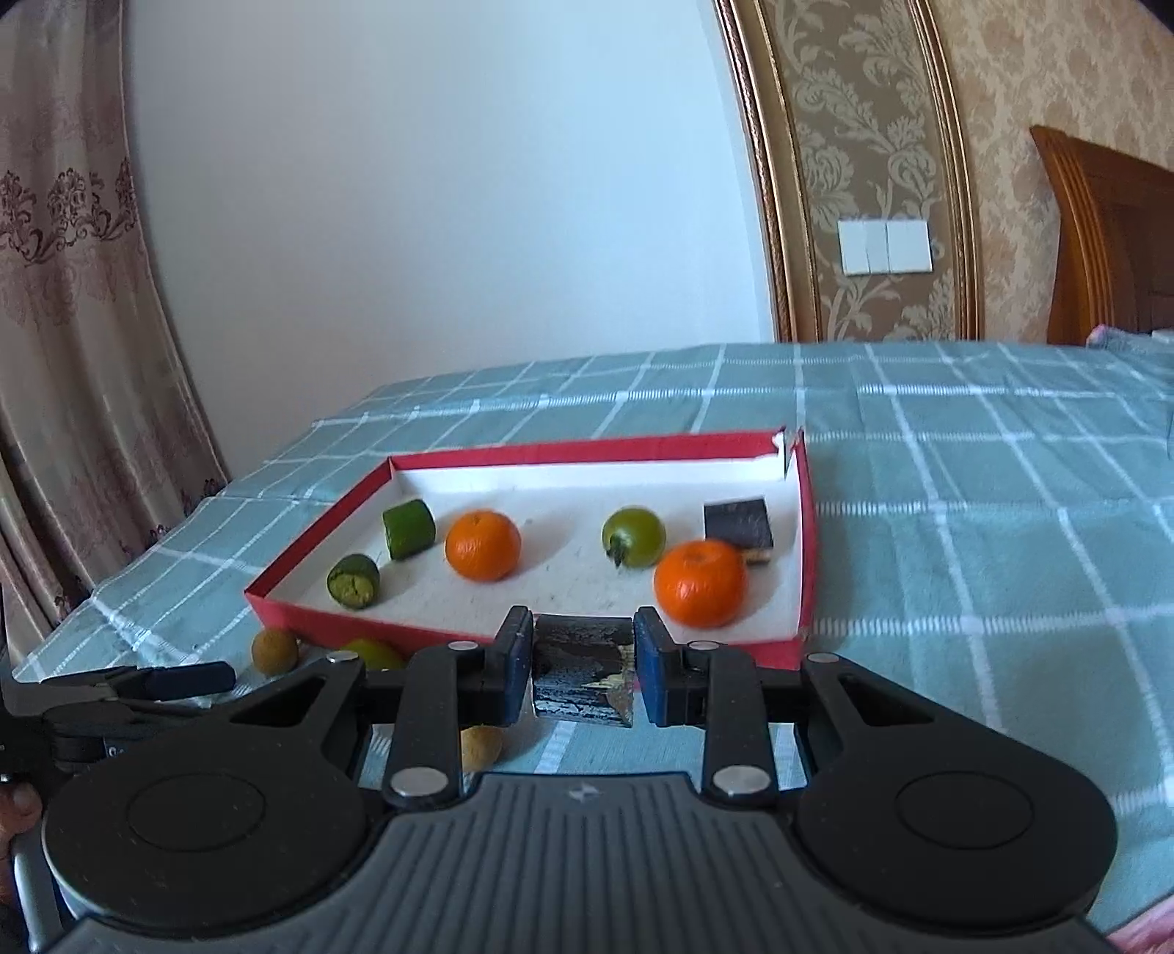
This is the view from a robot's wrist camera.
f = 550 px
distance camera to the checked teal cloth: 28.3 cm
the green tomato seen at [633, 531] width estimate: 3.4 cm
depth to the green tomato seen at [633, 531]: 28.5 cm
